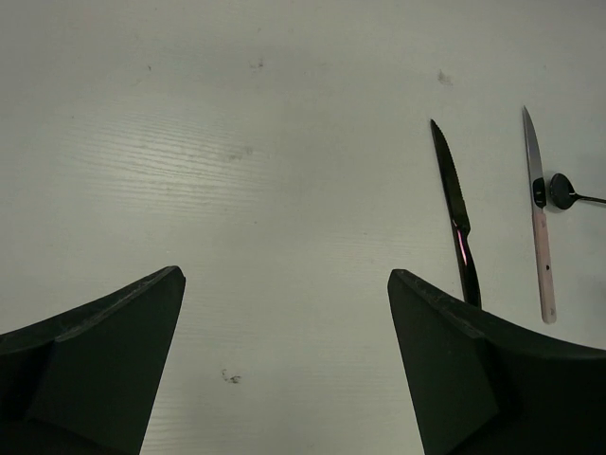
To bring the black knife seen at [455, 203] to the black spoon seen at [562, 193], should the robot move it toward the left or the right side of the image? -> right
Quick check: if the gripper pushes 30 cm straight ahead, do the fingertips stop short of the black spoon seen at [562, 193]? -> no
